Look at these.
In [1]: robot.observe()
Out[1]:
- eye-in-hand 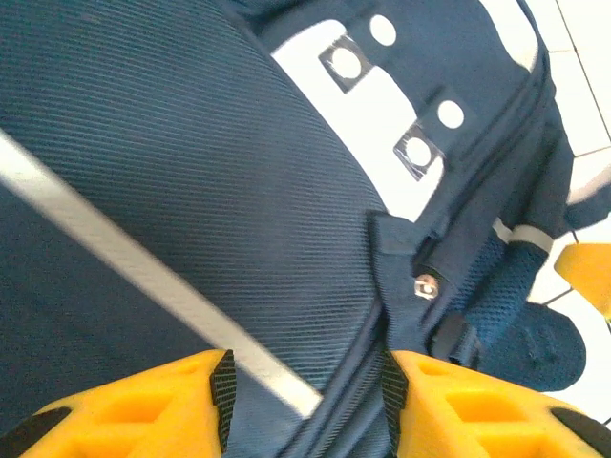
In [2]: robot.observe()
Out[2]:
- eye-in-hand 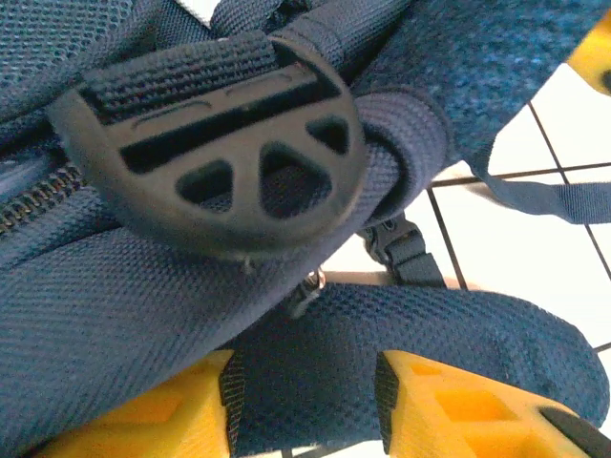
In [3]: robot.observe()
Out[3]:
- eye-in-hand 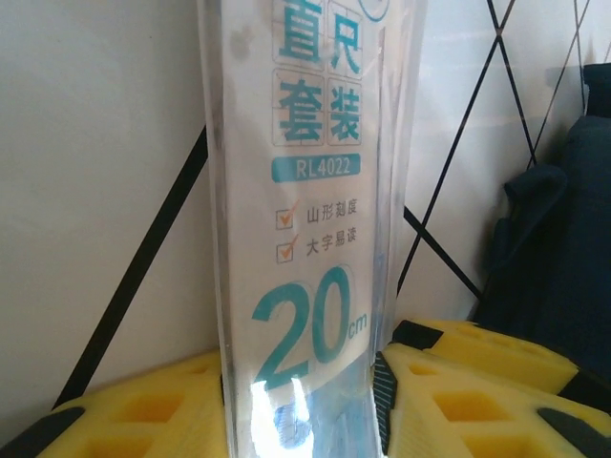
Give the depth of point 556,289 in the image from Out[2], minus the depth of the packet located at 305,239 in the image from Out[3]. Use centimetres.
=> 10.6 cm
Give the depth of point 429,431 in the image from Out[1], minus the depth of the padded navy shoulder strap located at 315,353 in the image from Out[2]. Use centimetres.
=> -6.0 cm
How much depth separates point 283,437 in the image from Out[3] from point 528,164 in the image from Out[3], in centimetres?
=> Approximately 14.7 cm
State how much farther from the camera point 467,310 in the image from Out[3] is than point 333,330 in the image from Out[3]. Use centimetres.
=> Approximately 11.1 cm
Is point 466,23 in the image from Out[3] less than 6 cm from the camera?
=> Nope
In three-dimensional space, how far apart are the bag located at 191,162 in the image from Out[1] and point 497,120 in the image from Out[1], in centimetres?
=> Approximately 19.2 cm
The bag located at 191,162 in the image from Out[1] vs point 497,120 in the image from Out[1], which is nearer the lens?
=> The bag located at 191,162 in the image from Out[1]
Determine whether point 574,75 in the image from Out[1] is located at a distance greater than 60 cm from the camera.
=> Nope
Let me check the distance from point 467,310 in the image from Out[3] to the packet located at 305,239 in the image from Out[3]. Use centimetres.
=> Approximately 15.9 cm
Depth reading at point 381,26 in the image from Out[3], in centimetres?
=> Approximately 9.8 cm
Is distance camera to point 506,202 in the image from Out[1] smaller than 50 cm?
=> Yep
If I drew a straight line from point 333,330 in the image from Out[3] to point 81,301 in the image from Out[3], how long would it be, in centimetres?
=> Approximately 5.8 cm
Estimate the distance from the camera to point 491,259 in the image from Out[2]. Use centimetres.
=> Approximately 18.6 cm
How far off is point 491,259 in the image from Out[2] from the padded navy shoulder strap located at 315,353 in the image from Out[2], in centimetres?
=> Approximately 11.1 cm
